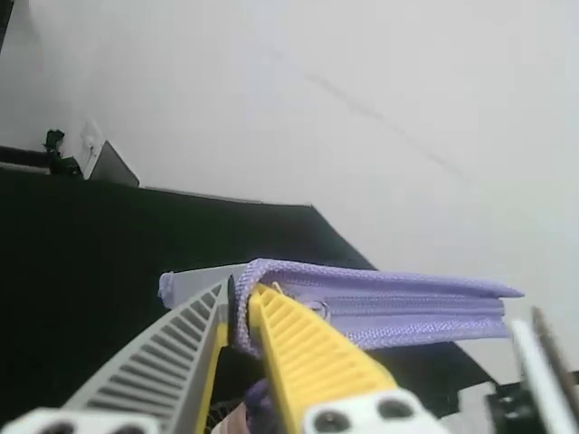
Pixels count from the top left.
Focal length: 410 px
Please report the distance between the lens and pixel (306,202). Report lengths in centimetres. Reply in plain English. The camera sees pixel (306,202) at a depth of 82.4 centimetres.
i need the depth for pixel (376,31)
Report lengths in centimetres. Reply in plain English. Pixel (376,31) lies at roughly 70.8 centimetres from the camera.
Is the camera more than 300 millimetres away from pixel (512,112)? yes
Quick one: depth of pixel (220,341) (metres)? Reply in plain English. The depth of pixel (220,341) is 0.116 metres.
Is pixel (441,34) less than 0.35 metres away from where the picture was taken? no
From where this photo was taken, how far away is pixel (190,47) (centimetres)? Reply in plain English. Pixel (190,47) lies at roughly 107.7 centimetres from the camera.
